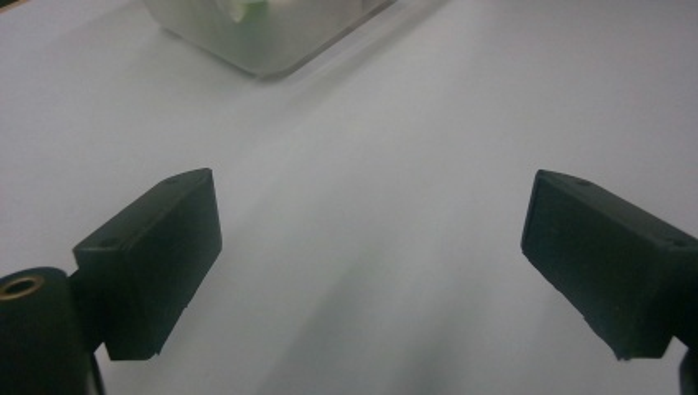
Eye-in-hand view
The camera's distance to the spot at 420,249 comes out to 15 centimetres.
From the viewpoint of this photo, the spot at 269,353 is 12 centimetres away.
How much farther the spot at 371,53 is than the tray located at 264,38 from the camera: 4 centimetres.
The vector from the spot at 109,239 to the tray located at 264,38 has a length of 16 centimetres.
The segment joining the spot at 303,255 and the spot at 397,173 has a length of 6 centimetres.
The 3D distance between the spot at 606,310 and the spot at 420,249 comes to 8 centimetres.
